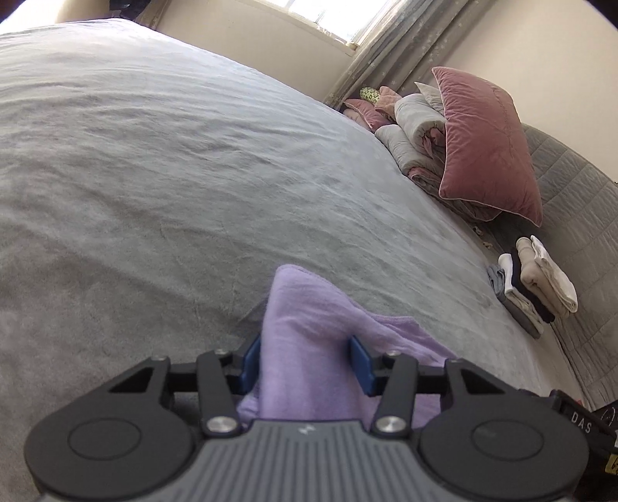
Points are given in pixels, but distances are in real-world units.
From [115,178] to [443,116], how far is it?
1.142 metres

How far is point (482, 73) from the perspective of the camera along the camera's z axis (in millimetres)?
1437

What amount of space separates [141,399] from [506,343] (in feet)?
1.671

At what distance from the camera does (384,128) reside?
1.257 metres

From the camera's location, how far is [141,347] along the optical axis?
0.112m

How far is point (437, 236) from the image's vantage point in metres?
0.564

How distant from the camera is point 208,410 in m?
0.065

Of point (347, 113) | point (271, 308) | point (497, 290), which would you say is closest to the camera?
point (271, 308)

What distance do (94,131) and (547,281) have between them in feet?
2.651

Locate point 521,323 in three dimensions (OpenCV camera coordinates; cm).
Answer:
(50.9, 12.2, 54.0)

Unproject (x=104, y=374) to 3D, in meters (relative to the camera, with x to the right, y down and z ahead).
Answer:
(-0.084, 0.043, 0.093)

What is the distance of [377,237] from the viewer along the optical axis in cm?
36.4

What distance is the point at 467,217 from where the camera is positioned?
1020 millimetres

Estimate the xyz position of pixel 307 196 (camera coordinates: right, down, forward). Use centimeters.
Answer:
(0.1, -8.7, 32.5)

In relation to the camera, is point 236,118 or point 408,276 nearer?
point 408,276

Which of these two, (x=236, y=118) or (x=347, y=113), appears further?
(x=347, y=113)

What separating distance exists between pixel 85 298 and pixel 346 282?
0.647ft

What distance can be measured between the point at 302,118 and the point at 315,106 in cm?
41.7

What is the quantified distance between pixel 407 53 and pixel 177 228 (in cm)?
253.2

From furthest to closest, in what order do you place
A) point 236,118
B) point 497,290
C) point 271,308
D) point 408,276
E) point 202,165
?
point 497,290 > point 236,118 > point 408,276 > point 202,165 > point 271,308

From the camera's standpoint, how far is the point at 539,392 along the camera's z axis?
346 mm

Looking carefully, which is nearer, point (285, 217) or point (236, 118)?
point (285, 217)

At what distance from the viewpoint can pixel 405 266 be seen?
35.0cm
